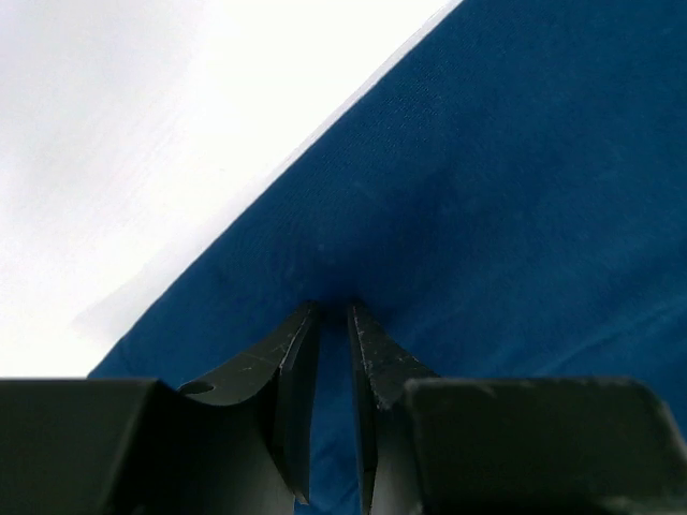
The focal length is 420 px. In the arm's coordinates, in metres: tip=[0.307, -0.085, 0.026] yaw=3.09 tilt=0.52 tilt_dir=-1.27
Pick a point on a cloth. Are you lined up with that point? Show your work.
Cloth: at (515, 193)
Going straight down, the gripper lands at: (334, 299)
Error right in the image ≈ 0.058 m
Error up in the image ≈ 0.042 m
Image right, in the arm's axes = (cos(yaw), sin(yaw)) = (cos(3.09), sin(3.09)) = (-0.999, 0.052)
Image up, in the arm's axes = (-sin(yaw), cos(yaw)) = (-0.052, -0.999)
Move = error right · image right + error up · image up = 0.058 · (-0.999, 0.052) + 0.042 · (-0.052, -0.999) = (-0.060, -0.039) m
New position = tip + move = (0.307, -0.085) + (-0.060, -0.039) = (0.247, -0.124) m
Distance to move = √((-0.060)² + (-0.039)²) = 0.072 m
Lined up (within 0.02 m)? 0.072 ≥ 0.02, so no
